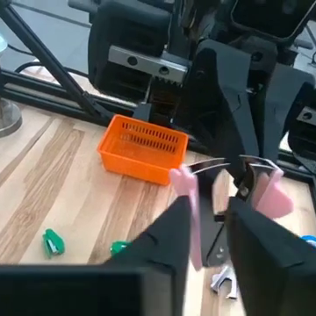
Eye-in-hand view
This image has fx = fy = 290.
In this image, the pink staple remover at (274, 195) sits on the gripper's right.
